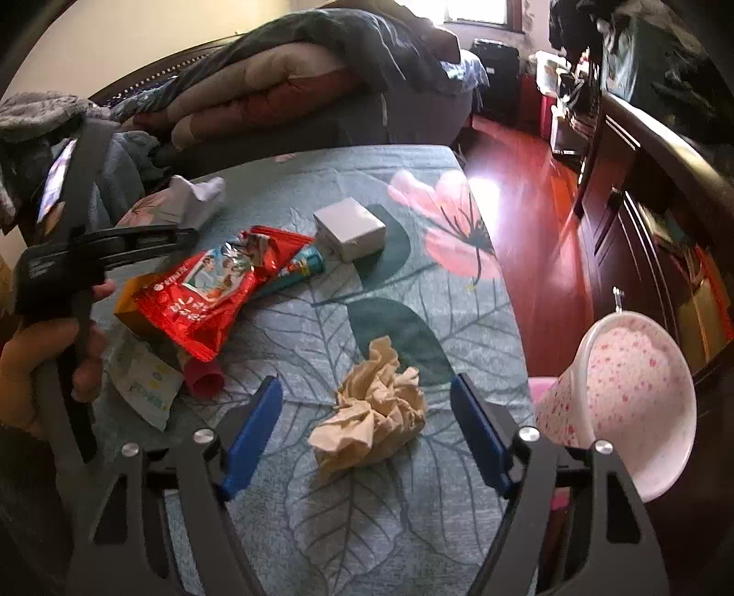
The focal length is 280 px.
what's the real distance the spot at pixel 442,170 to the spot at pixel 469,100 Roughly 148.3 centimeters.
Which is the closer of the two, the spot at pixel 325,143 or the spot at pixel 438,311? The spot at pixel 438,311.
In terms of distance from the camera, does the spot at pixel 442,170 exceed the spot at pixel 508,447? Yes.
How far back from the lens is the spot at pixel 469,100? Roughly 123.0 centimeters.
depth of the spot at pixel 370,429 Roughly 9.6 centimeters.
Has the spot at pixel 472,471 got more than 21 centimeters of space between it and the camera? No.
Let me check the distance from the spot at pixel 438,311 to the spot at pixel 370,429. Roughly 9.3 centimeters.
